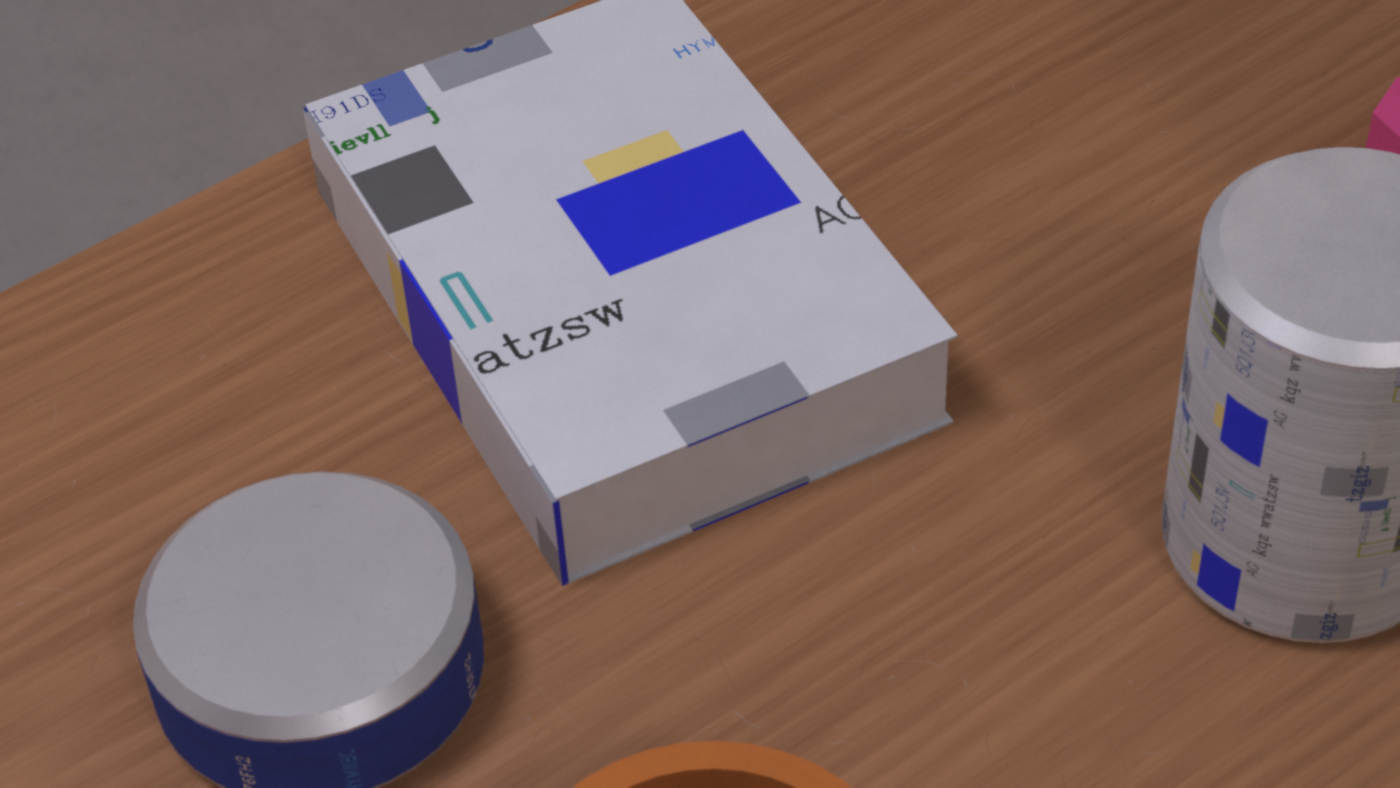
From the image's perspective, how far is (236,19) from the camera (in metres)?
2.20

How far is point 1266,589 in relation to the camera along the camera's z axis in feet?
2.19

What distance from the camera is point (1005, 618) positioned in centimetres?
69.2

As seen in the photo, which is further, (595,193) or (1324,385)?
(595,193)

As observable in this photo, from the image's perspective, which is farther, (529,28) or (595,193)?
(529,28)

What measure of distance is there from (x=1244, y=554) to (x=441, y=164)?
0.843ft

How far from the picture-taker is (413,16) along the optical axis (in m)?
2.19

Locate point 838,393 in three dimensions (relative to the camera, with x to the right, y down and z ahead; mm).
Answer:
(37, 0, 709)

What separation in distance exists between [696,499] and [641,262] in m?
0.07

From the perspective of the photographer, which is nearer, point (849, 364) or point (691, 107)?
point (849, 364)

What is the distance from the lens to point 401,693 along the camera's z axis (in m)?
0.64

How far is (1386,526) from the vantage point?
64.6cm

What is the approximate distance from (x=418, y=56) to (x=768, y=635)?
1.52 metres

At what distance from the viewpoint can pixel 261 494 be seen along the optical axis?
26.93 inches

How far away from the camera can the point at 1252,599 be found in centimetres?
67.3

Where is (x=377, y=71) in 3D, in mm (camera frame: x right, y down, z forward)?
(-260, -260, 2148)

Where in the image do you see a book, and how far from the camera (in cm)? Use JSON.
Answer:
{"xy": [627, 277], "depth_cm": 73.3}

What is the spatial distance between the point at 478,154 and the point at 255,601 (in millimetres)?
169
